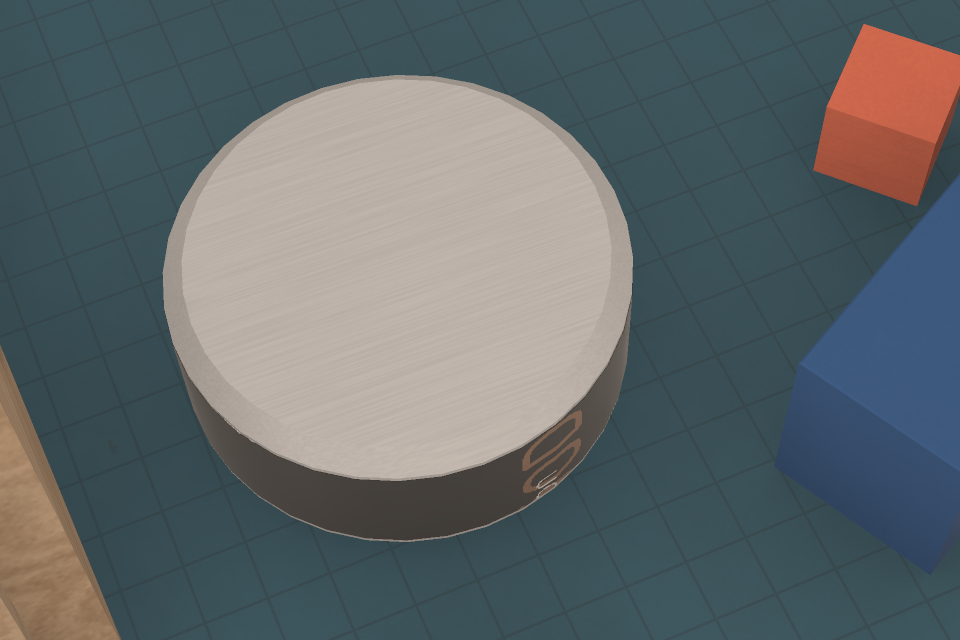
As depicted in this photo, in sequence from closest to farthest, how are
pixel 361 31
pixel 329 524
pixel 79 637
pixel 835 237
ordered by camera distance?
pixel 79 637 → pixel 329 524 → pixel 835 237 → pixel 361 31

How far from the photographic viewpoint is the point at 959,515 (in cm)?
34.7

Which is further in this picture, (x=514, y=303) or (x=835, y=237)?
(x=835, y=237)

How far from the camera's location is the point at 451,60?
0.43 meters

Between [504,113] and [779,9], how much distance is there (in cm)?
8.5

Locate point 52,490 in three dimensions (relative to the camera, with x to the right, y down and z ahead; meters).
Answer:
(-0.069, 0.028, 0.327)

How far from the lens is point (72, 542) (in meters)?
0.32

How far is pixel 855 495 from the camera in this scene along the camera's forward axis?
0.36 metres

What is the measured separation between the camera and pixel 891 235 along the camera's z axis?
0.40m

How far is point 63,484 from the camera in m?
0.38

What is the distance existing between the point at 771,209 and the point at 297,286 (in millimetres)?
104

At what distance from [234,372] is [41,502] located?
6.3 centimetres

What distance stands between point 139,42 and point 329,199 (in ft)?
0.28

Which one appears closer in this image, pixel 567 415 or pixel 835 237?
pixel 567 415

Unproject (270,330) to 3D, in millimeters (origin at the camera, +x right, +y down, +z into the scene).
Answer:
(-37, 2, 355)

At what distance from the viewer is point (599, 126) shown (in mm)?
417

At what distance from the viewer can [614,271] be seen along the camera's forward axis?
14.17 inches
